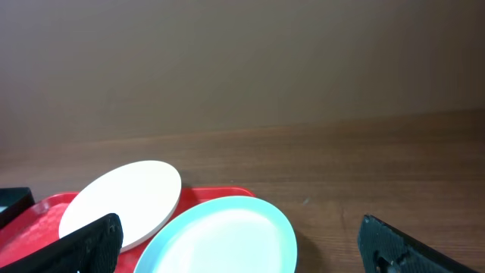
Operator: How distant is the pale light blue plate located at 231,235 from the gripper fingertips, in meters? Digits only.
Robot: 0.242
